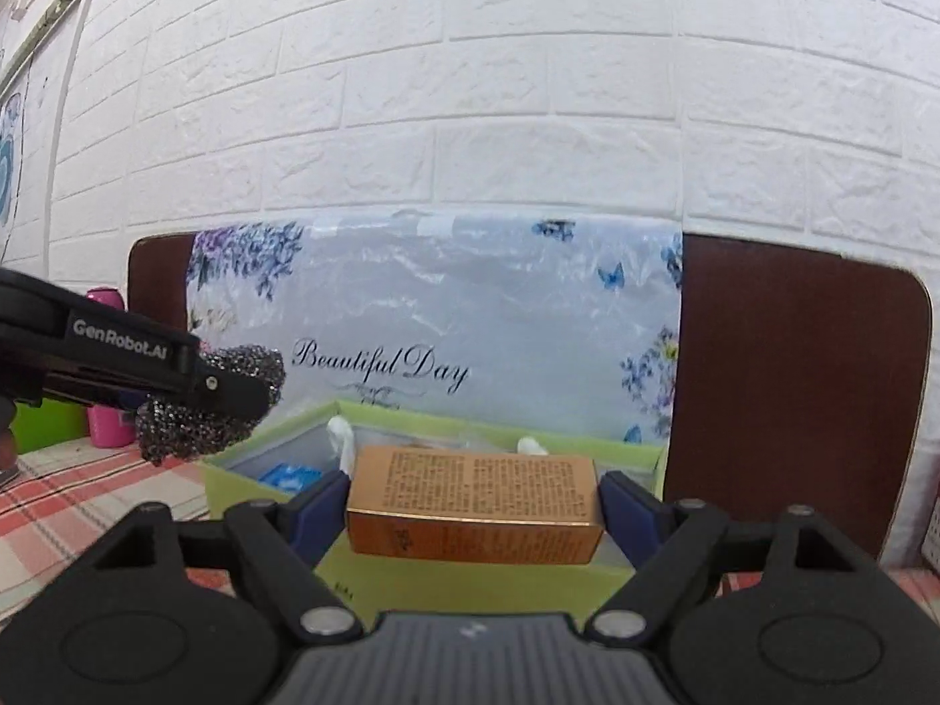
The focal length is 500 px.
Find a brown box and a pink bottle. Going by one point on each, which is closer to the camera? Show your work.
Brown box: pixel (443, 504), depth ≈ 12.6 cm
Pink bottle: pixel (109, 426), depth ≈ 50.0 cm
Comparison: 12.6 < 50.0
Closer: brown box
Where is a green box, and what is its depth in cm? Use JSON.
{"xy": [372, 583], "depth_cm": 24.6}
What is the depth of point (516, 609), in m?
0.21
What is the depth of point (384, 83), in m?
0.41
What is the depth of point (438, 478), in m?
0.13
